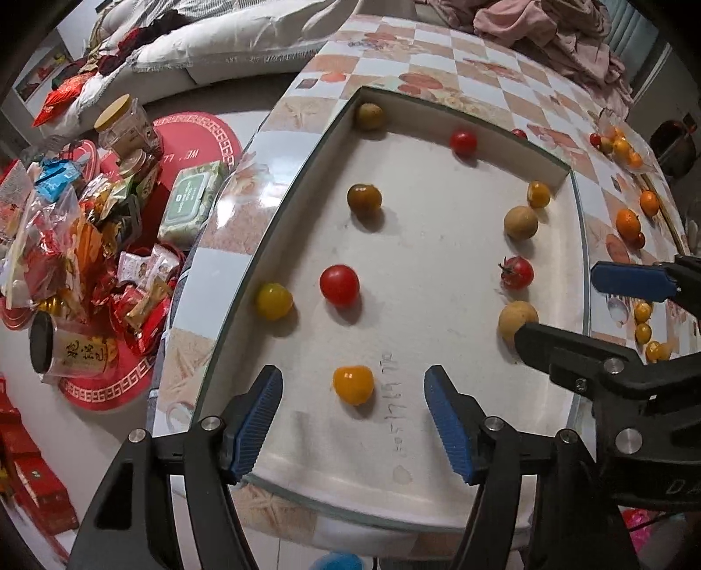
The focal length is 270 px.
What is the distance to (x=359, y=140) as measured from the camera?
0.20m

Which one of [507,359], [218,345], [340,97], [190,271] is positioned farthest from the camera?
[340,97]

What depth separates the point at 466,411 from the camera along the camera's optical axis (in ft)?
0.26

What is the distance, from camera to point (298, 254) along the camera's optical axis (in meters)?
0.17

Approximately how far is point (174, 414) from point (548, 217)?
336 millimetres

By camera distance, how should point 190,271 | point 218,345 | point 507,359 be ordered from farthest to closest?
point 190,271 > point 507,359 > point 218,345

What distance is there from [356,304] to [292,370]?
0.178 ft

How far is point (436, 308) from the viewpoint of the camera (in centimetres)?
16.0

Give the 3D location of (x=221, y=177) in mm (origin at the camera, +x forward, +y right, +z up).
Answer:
(369, -213, 198)

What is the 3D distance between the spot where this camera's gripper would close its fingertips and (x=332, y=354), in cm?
2.5

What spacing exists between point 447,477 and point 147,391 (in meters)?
0.45

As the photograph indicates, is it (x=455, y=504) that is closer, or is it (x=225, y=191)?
(x=455, y=504)

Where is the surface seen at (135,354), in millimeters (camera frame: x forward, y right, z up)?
(301, -326, -82)

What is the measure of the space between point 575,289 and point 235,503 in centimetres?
27.9

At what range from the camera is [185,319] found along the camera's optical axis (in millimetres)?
163

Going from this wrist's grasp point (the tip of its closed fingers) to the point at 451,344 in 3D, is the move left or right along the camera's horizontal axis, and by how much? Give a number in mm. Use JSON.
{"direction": "right", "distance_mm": 59}

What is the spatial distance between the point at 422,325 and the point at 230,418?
117 mm

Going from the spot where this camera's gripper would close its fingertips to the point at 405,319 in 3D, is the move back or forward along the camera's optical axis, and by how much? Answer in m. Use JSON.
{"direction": "forward", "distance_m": 0.027}

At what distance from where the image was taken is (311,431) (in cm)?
14.1

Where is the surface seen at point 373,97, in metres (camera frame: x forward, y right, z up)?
(0.188, 0.018, 0.176)

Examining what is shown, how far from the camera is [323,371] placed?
150mm

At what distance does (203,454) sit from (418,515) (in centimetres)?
12.0

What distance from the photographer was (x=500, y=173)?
0.642 feet

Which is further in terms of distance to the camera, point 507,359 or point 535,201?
point 535,201

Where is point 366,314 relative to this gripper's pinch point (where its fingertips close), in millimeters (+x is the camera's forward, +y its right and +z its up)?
(28, 8, 26)

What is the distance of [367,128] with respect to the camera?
199 mm

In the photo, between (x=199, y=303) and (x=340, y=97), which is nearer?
(x=199, y=303)
